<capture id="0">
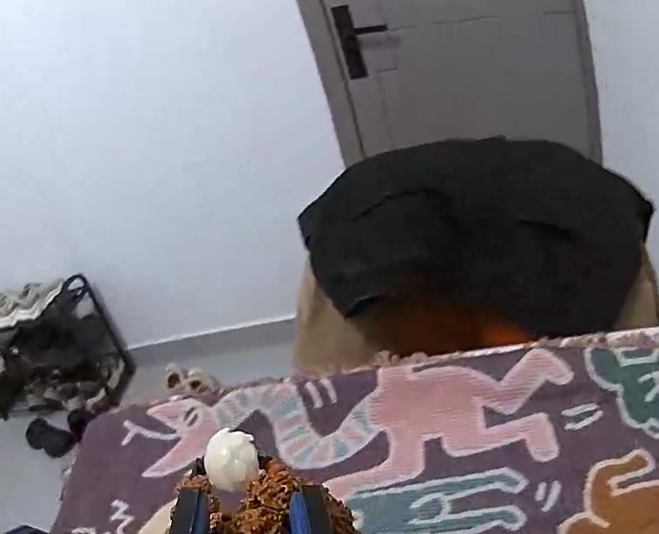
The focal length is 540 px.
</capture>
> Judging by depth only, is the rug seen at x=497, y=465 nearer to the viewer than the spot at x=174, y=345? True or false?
true
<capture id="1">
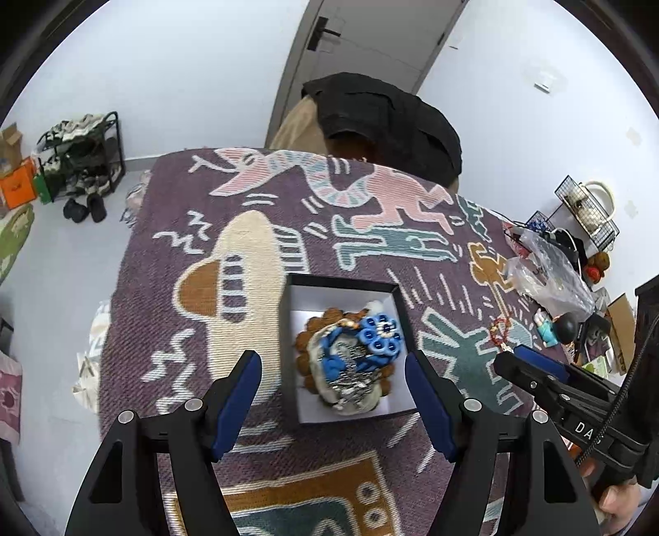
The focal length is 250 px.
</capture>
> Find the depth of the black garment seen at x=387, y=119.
51.9cm
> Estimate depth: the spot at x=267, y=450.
16.2cm
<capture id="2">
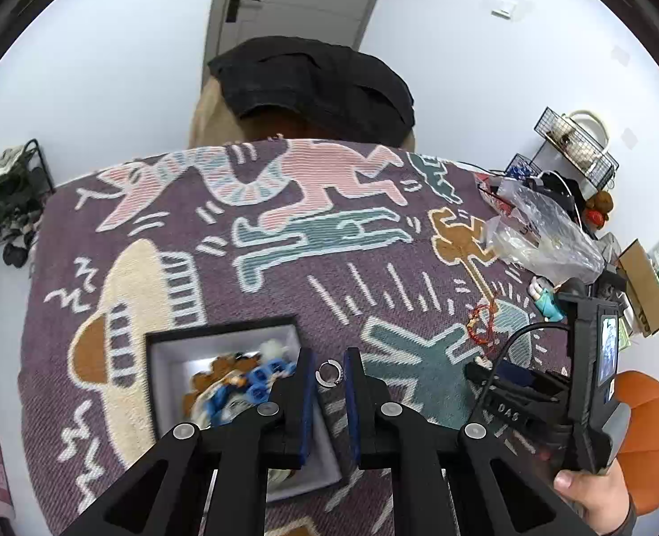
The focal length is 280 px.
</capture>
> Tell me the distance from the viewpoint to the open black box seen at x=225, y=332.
16.4cm
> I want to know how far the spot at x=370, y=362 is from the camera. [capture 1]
20.0cm
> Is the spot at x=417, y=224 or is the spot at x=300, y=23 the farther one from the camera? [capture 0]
the spot at x=300, y=23
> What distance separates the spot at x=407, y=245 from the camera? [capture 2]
33.7cm
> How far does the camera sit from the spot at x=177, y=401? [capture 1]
15.8cm
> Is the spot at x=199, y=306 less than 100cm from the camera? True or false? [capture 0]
false
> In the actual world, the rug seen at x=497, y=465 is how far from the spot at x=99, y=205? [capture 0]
164.6cm
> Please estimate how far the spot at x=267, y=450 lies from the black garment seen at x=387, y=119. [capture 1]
67.2cm
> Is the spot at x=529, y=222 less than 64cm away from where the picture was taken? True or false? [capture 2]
true
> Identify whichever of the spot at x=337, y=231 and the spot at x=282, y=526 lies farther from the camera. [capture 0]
the spot at x=337, y=231
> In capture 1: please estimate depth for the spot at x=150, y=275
20.1cm
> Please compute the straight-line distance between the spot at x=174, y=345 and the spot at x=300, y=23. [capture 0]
127.6cm
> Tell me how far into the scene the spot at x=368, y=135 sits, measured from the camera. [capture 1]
49.8cm
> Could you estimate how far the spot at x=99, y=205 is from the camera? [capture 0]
173.1cm
